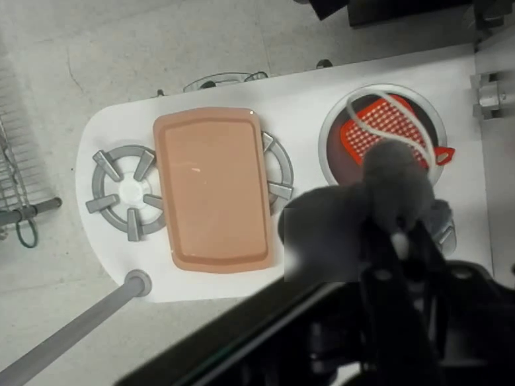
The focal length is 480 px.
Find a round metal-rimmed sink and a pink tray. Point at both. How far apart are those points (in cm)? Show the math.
Round metal-rimmed sink: pixel (326, 141), depth ≈ 64.0 cm
Pink tray: pixel (215, 192), depth ≈ 65.9 cm
Gap across the image ≈ 16.5 cm
Depth gap = 65.9 - 64.0 = 1.9 cm
Straight-line distance = √(gap across the image² + depth gap²) = √(16.5² + 1.9²) = 16.6 cm
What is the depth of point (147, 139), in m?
0.685
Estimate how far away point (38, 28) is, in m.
1.197
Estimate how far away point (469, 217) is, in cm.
62.2
